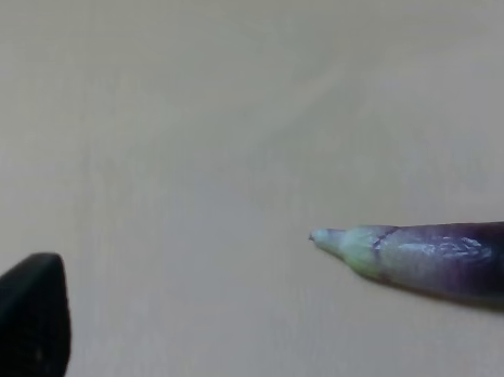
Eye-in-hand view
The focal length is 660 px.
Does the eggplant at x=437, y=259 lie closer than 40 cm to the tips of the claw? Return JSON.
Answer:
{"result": true}
